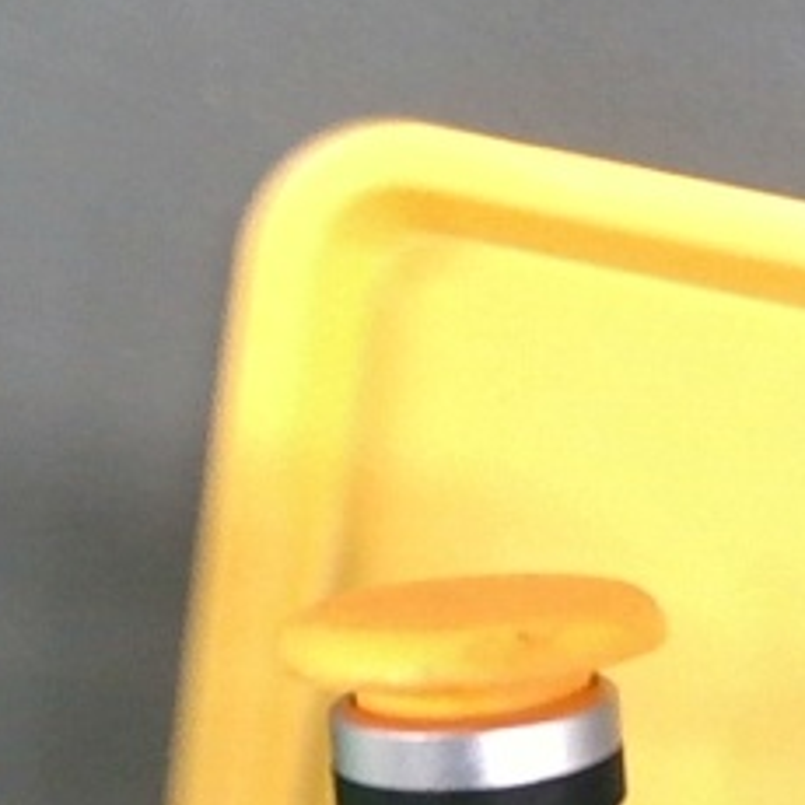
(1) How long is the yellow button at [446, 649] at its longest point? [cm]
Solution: It comes to about 3.9 centimeters.
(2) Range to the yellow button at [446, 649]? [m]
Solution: I'd say 0.134 meters.
